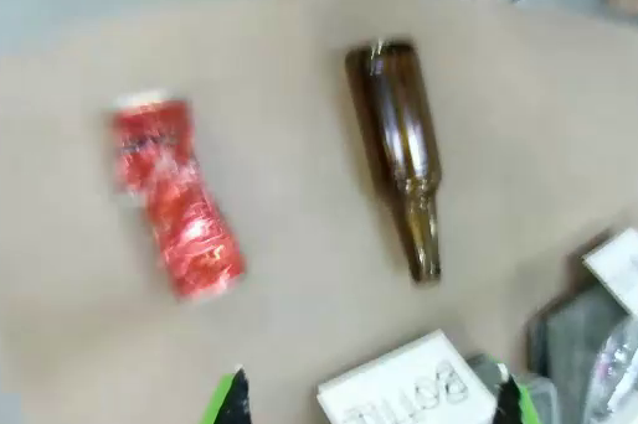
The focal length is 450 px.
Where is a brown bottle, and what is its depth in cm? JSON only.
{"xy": [384, 70], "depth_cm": 28.6}
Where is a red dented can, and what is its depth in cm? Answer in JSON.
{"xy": [153, 125], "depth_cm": 23.2}
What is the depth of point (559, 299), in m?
0.511
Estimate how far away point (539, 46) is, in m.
0.417
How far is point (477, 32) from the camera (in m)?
0.374
